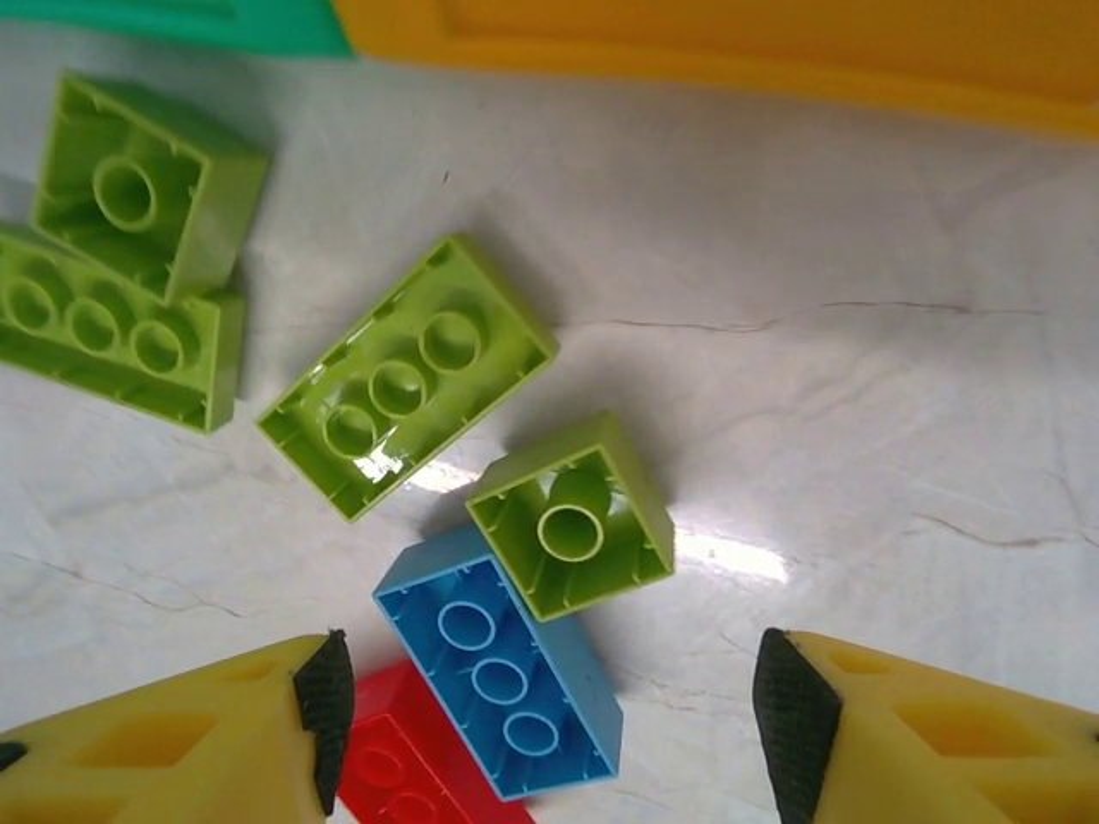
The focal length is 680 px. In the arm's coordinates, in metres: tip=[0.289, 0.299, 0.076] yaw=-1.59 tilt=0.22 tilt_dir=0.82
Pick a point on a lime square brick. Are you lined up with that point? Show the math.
Lime square brick: pixel (570, 517)
Spot straight below the gripper: (587, 518)
Gap right in the image: about -0.004 m
Gap up in the image: about -0.003 m
Image right, in the arm's axes = (cos(yaw), sin(yaw)) = (cos(-1.59), sin(-1.59)) = (-0.019, -1.000)
Image up, in the arm's axes = (-sin(yaw), cos(yaw)) = (1.000, -0.019)
Move = gap right * image right + gap up * image up = -0.004 * (-0.019, -1.000) + (-0.003) * (1.000, -0.019) = (-0.003, 0.004) m
Goal = tip + move = (0.289, 0.299) + (-0.003, 0.004) = (0.286, 0.303) m
Distance to move = sqrt((-0.003)^2 + 0.004^2) = 0.005 m
Lined up (within 0.02 m)? 0.005 < 0.02, so yes
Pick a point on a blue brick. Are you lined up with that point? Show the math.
Blue brick: pixel (500, 660)
Spot straight below the gripper: (587, 518)
Gap right in the image: about -0.019 m
Gap up in the image: about -0.036 m
Image right, in the arm's axes = (cos(yaw), sin(yaw)) = (cos(-1.59), sin(-1.59)) = (-0.019, -1.000)
Image up, in the arm's axes = (-sin(yaw), cos(yaw)) = (1.000, -0.019)
Move = gap right * image right + gap up * image up = -0.019 * (-0.019, -1.000) + (-0.036) * (1.000, -0.019) = (-0.036, 0.020) m
Goal = tip + move = (0.289, 0.299) + (-0.036, 0.020) = (0.253, 0.319) m
Distance to move = sqrt((-0.036)^2 + 0.020^2) = 0.041 m
Lined up (within 0.02 m)? 0.041 >= 0.02, so no
